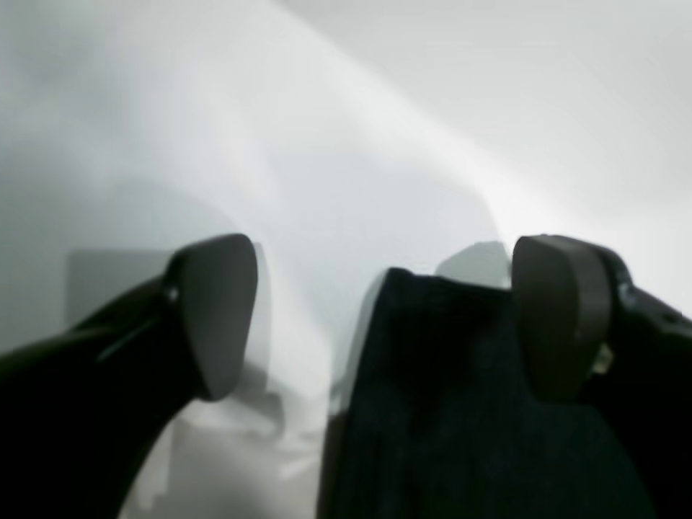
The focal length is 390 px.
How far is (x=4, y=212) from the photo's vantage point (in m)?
0.128

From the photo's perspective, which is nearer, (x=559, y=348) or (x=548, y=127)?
(x=559, y=348)

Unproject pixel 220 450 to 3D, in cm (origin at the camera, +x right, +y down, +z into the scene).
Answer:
(-3.9, 6.0, 12.7)

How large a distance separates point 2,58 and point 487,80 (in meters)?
0.148

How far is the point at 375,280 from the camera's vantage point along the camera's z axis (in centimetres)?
12.2

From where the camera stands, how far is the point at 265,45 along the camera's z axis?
0.123 m

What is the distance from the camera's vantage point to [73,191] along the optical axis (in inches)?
4.96

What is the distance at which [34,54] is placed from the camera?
0.417 feet

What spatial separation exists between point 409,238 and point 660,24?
0.361 ft

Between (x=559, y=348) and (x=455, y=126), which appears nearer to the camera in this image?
(x=559, y=348)

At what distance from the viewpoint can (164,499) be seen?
5.07 inches

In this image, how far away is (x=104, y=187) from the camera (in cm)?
12.6

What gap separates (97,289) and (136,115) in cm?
5.3

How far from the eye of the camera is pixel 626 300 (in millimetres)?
63

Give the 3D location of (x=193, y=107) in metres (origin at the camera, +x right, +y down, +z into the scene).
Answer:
(-0.045, -0.046, 0.124)

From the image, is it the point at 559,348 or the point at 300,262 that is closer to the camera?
the point at 559,348

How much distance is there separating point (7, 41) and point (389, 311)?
14.1 centimetres

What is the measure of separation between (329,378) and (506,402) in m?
0.056

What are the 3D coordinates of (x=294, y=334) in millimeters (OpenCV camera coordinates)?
(-15, 23, 124)

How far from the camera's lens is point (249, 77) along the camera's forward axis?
123 mm

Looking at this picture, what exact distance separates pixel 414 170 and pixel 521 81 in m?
0.045
